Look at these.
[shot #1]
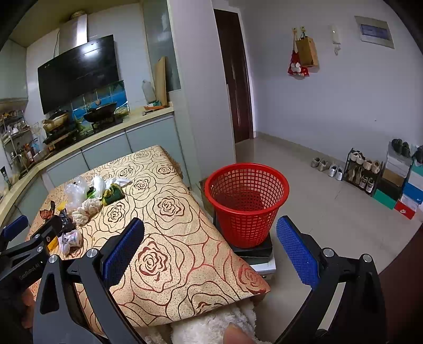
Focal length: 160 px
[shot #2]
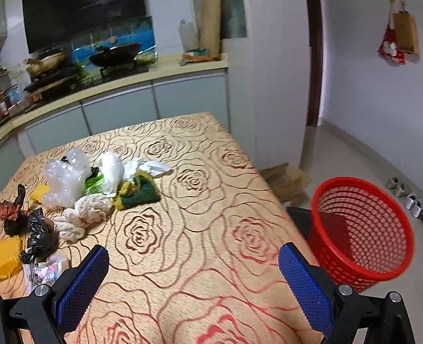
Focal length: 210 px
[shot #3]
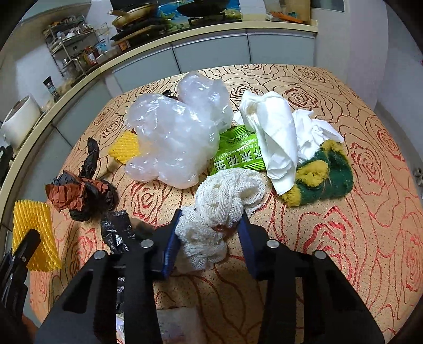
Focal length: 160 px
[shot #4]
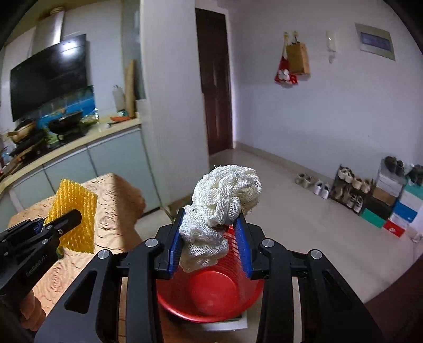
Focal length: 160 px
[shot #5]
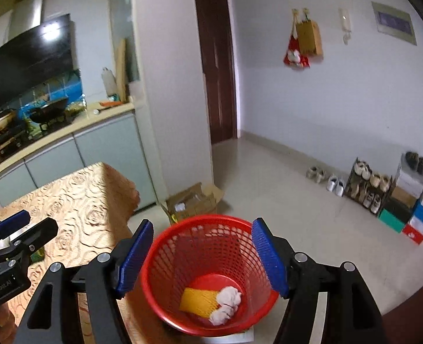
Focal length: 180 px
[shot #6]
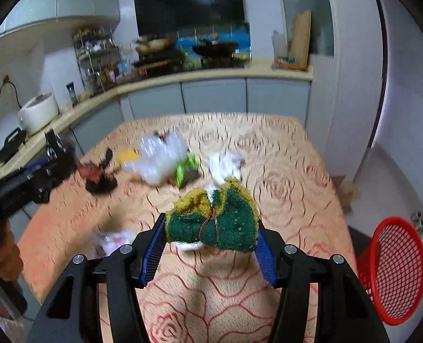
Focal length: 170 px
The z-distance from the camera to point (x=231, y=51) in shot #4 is 1.69 metres.
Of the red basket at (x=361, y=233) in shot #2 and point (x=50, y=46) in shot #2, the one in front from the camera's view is the red basket at (x=361, y=233) in shot #2.
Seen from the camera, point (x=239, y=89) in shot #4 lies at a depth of 1.91 metres.
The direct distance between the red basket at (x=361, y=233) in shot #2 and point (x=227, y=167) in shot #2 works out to 0.31 metres.
